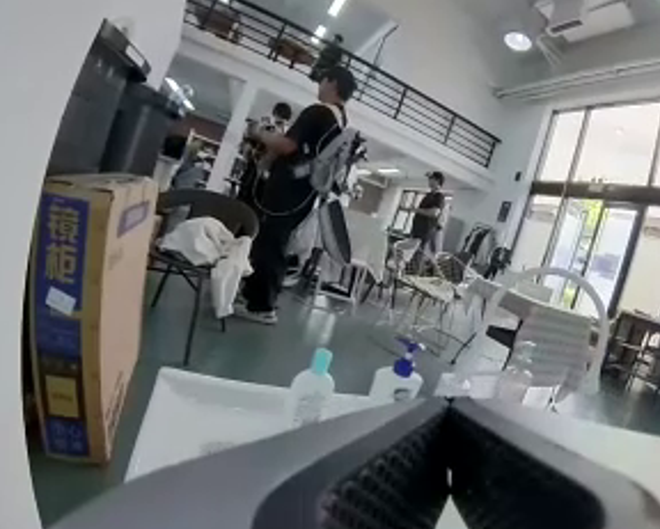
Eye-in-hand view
Question: If I'm looking through this camera, how far away is the spot at (498, 115)?
Options: 6.26 m | 13.77 m
Answer: 6.26 m

Question: Depth to the spot at (365, 275), please.
Options: 6.96 m | 1.60 m | 0.77 m | 3.34 m
Answer: 3.34 m

Question: Depth check: which is nearer the camera, the spot at (115, 138) or the spot at (161, 117)?
Options: the spot at (115, 138) | the spot at (161, 117)
Answer: the spot at (115, 138)

Question: How far is the spot at (205, 358) from the spot at (619, 42)?
Options: 6.78 m | 14.50 m
Answer: 6.78 m

Question: How much is the distance from the spot at (161, 117) to the spot at (115, 138)?
Options: 0.14 m | 0.28 m
Answer: 0.28 m

Question: The spot at (115, 243) — depth?
Options: 0.40 m | 0.80 m | 0.10 m | 0.20 m
Answer: 0.80 m

